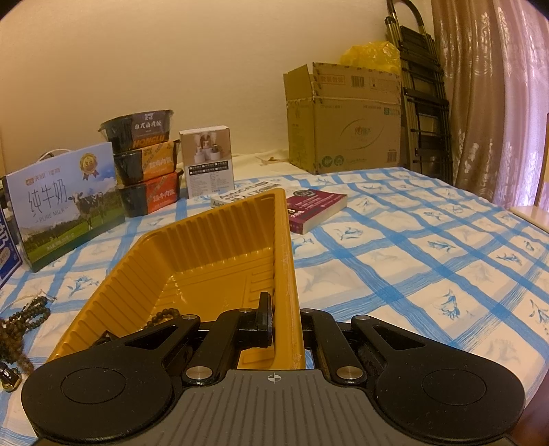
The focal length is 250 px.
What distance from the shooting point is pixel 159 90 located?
3.275ft

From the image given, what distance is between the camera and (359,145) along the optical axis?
866mm

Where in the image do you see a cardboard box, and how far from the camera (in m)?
(343, 116), 0.802 m

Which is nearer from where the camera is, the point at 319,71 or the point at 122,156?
the point at 122,156

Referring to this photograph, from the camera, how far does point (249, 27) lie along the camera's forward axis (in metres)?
0.986

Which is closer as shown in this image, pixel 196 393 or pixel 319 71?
pixel 196 393

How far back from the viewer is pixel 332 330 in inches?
3.21

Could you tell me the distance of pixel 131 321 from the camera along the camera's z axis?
0.704 ft

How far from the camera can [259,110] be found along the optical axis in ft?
3.905

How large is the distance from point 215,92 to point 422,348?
51.60 inches

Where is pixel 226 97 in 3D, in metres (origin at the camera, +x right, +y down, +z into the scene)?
(-0.237, -0.687, 1.118)

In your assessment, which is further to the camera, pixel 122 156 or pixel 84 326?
pixel 122 156

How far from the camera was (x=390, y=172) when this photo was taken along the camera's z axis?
34.41 inches

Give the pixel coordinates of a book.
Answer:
(316, 205)

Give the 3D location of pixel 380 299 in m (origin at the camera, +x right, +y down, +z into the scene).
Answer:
(0.124, 0.072, 0.276)

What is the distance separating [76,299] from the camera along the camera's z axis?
28.2cm

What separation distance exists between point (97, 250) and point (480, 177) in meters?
1.931

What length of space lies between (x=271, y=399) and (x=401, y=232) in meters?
0.452

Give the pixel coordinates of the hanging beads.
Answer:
(13, 339)

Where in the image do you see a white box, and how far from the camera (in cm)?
[207, 161], 65.4 cm

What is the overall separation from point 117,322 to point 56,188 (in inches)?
15.08
